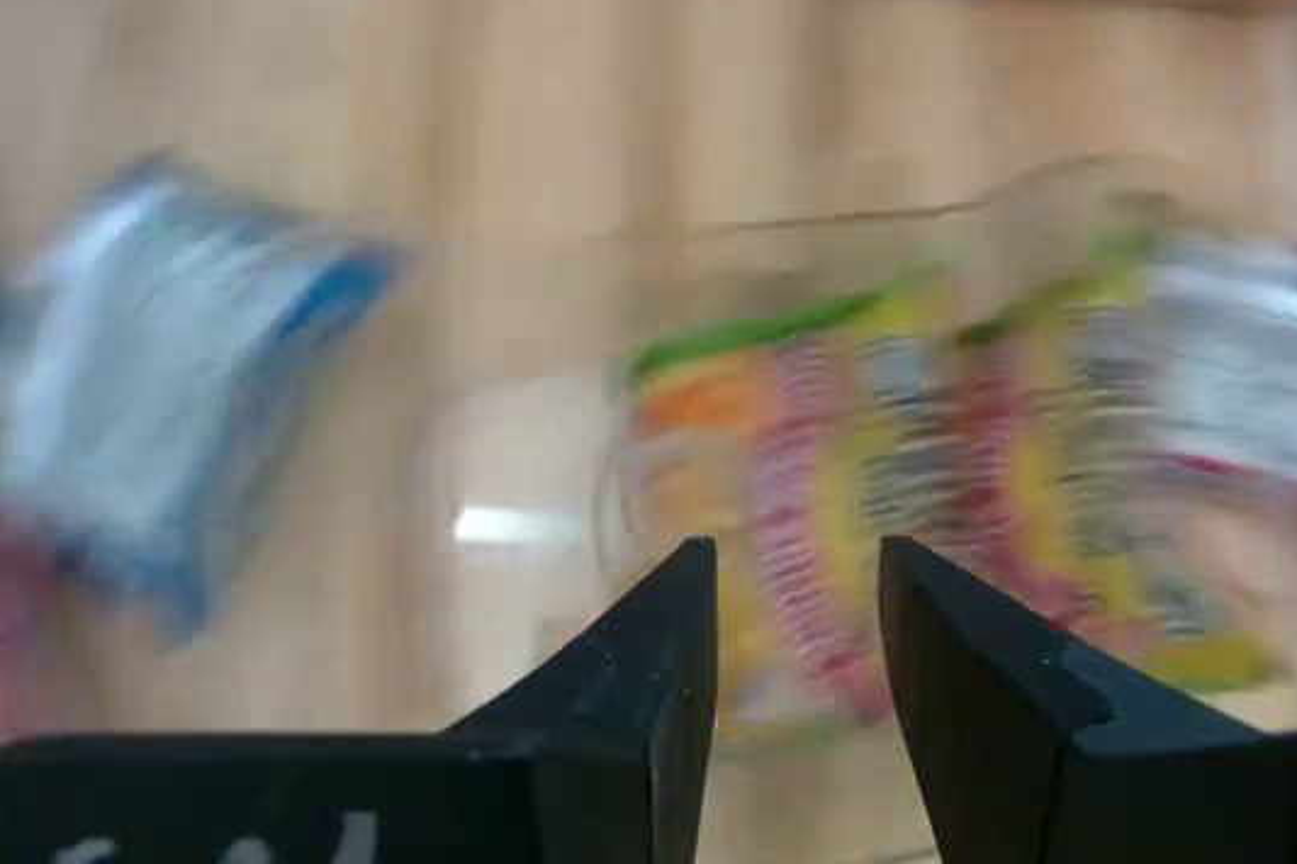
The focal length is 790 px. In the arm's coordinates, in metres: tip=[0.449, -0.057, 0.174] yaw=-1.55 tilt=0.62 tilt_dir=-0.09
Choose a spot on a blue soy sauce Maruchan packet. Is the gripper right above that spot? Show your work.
Blue soy sauce Maruchan packet: pixel (205, 293)
Spot straight below the gripper: (722, 609)
Gap right in the image ≈ -0.164 m
Gap up in the image ≈ 0.092 m
Image right, in the arm's axes = (cos(yaw), sin(yaw)) = (cos(-1.55), sin(-1.55)) = (0.021, -1.000)
Image up, in the arm's axes = (-sin(yaw), cos(yaw)) = (1.000, 0.021)
Move = gap right × image right + gap up × image up = -0.164 × (0.021, -1.000) + 0.092 × (1.000, 0.021) = (0.089, 0.166) m
Target = tip + move = (0.449, -0.057) + (0.089, 0.166) = (0.538, 0.109) m
Length of the move = √(0.089² + 0.166²) = 0.188 m
Lined up (within 0.02 m)? 0.188 ≥ 0.02, so no
